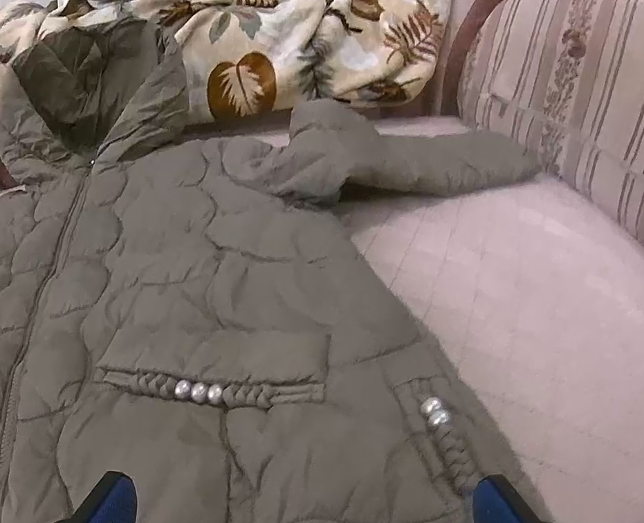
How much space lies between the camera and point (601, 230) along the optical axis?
1.499 ft

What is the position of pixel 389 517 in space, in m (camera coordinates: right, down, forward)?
(0.030, 0.105, 0.153)

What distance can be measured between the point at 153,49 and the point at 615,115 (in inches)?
25.12

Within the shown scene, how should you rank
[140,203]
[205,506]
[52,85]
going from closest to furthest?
1. [205,506]
2. [140,203]
3. [52,85]

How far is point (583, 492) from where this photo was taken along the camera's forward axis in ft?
0.657

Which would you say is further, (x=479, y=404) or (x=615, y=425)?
(x=615, y=425)

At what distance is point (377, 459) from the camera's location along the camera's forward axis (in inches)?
6.90

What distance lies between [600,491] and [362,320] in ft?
0.636

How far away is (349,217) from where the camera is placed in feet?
1.438

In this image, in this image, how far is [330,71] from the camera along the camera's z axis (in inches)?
25.48

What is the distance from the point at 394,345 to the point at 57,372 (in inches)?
8.29

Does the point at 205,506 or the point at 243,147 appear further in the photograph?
the point at 243,147

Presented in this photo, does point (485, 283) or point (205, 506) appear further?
point (485, 283)

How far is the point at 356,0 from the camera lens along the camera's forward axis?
0.717m

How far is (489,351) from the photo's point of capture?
11.57 inches

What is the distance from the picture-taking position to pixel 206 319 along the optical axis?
26.6 centimetres

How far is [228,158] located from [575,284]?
1.333ft

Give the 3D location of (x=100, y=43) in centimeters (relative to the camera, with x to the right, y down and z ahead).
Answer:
(-31.4, -34.3, 51.6)

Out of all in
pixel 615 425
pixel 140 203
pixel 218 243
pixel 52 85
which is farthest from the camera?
pixel 52 85

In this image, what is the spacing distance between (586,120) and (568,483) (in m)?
0.508

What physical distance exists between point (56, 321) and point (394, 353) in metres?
0.241

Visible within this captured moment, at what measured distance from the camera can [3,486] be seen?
6.21 inches

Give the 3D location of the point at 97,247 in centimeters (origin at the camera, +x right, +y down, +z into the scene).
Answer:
(-20.8, -2.2, 36.3)
